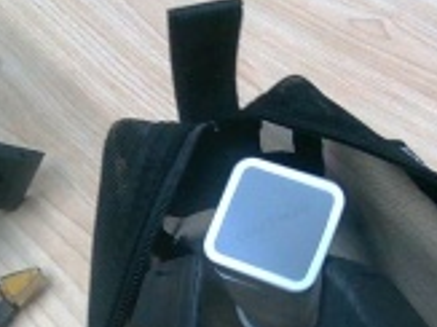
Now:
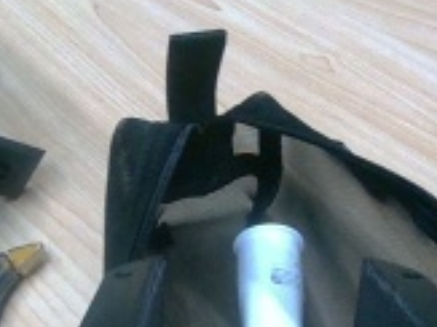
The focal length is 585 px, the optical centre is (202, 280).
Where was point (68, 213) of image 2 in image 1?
[73, 226]
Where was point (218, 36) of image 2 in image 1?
[230, 7]
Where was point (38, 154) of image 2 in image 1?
[37, 157]
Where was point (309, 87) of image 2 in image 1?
[360, 58]
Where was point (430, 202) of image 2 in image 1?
out of view
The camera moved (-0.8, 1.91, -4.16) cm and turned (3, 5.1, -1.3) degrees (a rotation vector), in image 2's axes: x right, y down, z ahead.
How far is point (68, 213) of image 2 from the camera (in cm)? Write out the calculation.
Same point in image 1: (73, 226)
Lens distortion: small
With the camera's turn undone = (73, 226) rotated by (-3, -5.1, 1.3) degrees = (19, 252)
Disparity in x = 19 - 68 = -49 px
Pixels from centre = 19 - 202 = -183 px
Depth = (focal length * move right - pixels from centre * move ahead) / disparity = (585 * (-0.8) - (-183) * (-4.16)) / (-49) = (-468 - 761.28) / (-49) = -1229.28 / (-49) = 25.1 cm
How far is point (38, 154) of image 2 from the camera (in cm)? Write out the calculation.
Same point in image 1: (37, 157)
Lens distortion: small
With the camera's turn undone = (37, 157) rotated by (-3, -5.1, 1.3) degrees = (-16, 181)
Disparity in x = -16 - 38 = -54 px
Pixels from centre = -16 - 202 = -218 px
Depth = (focal length * move right - pixels from centre * move ahead) / disparity = (585 * (-0.8) - (-218) * (-4.16)) / (-54) = (-468 - 906.88) / (-54) = -1374.88 / (-54) = 25.5 cm
